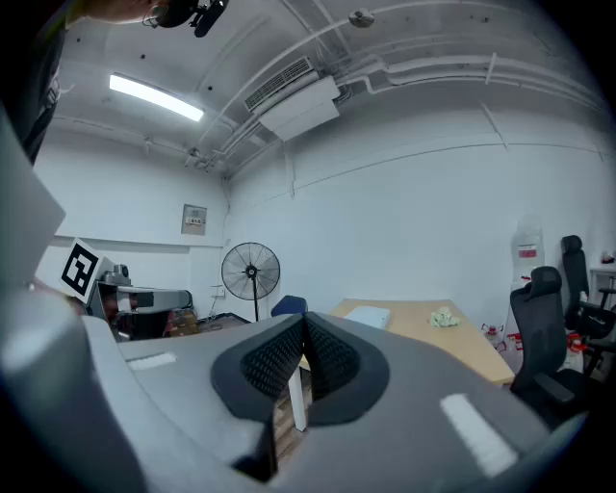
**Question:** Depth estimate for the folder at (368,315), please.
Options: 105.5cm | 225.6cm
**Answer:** 105.5cm

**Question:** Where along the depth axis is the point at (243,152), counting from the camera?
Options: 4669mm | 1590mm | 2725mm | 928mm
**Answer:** 2725mm

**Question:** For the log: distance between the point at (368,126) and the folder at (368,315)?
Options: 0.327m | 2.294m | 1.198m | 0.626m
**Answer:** 2.294m

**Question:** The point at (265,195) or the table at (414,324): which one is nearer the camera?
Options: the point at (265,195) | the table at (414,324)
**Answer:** the table at (414,324)

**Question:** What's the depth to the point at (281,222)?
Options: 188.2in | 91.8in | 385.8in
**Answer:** 91.8in

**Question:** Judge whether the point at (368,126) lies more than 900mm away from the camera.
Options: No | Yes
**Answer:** Yes

